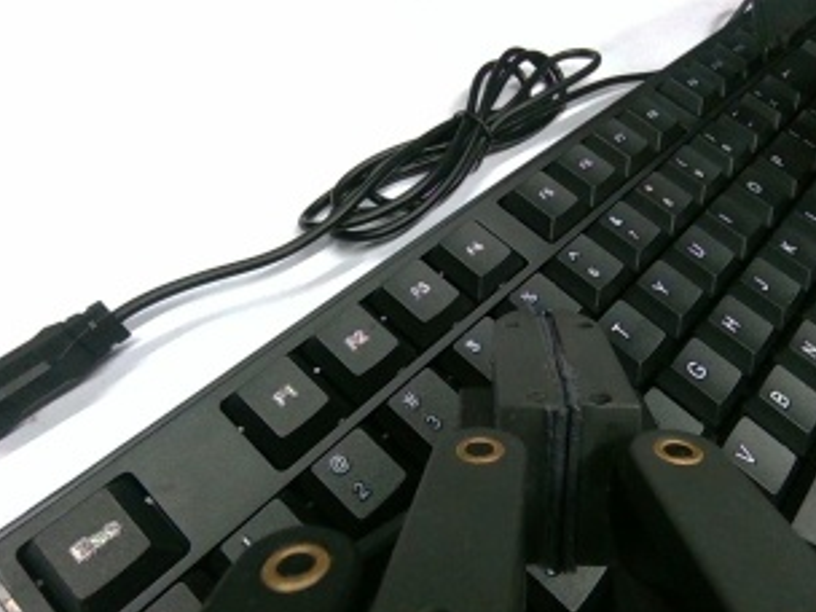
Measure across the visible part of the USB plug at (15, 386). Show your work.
Real size ≈ 1.3 cm
Edges: (0, 359), (31, 413)
Apparent size = √((31 − 0)² + (413 − 359)²) = 62 px
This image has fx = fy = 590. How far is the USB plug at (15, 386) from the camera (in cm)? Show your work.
Distance = focal length × real size / apparent size = 590 × 1.3 / 62 = 12.4 cm
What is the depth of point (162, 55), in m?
0.201
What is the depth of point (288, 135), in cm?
18.8
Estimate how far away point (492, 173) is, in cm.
19.2
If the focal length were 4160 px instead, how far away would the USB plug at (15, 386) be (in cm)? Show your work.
Distance = focal length × real size / apparent size = 4160 × 1.3 / 62 = 87.2 cm
